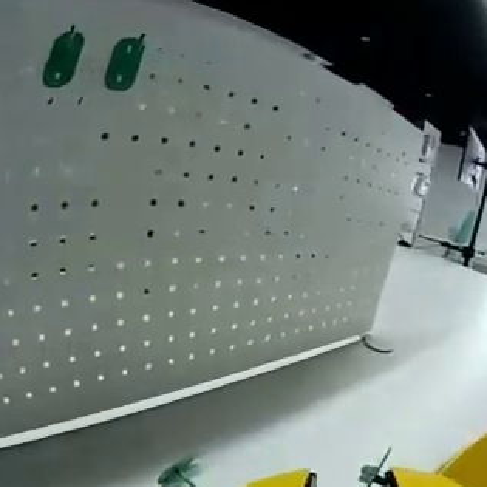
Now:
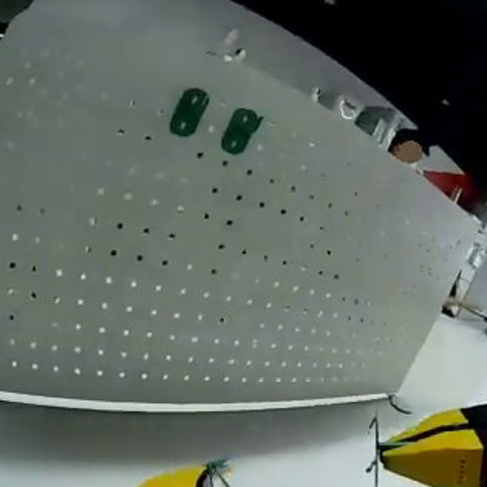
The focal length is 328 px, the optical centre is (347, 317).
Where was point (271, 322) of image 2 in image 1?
[228, 277]
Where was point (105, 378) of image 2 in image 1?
[60, 392]
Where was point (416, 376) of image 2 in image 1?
[385, 313]
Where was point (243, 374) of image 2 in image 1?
[210, 346]
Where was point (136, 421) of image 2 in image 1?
[106, 431]
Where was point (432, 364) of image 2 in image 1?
[403, 295]
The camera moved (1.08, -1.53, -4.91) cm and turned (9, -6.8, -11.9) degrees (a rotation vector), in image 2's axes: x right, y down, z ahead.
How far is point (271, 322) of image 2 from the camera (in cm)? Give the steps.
In image 1: (228, 277)
Lens distortion: too large to triangulate
Estimated depth ~ 37.9 cm
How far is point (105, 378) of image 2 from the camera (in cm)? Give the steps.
In image 1: (60, 392)
Lens distortion: too large to triangulate
Estimated depth ~ 27.3 cm
